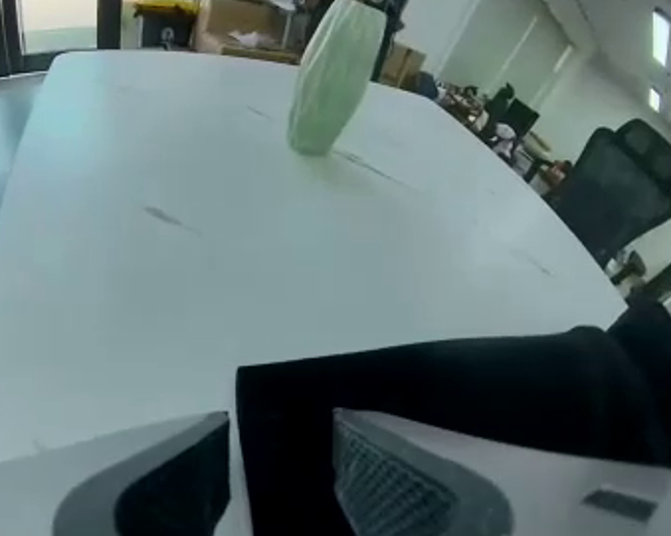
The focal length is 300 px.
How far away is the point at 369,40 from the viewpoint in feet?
0.629

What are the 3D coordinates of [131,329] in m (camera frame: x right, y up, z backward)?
(-0.090, -0.028, -0.113)

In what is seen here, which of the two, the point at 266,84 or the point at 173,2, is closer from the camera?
the point at 266,84

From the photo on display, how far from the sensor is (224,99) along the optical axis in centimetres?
27.7

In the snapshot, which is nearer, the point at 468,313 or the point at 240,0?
the point at 468,313

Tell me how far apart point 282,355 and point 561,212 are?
1638 mm

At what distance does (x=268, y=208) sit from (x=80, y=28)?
2745mm

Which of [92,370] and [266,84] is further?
[266,84]

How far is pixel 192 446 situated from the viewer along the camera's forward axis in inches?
2.54

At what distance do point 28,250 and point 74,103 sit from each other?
17.8cm

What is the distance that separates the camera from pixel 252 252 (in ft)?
0.552

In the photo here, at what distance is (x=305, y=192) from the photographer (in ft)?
0.737

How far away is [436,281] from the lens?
0.726 ft

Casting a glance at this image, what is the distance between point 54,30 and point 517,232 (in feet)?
9.605

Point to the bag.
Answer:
(485, 378)

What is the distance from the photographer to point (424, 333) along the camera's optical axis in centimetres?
18.4

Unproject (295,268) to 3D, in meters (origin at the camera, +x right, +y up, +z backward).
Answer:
(-0.023, 0.000, -0.175)

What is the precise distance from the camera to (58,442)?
0.073m
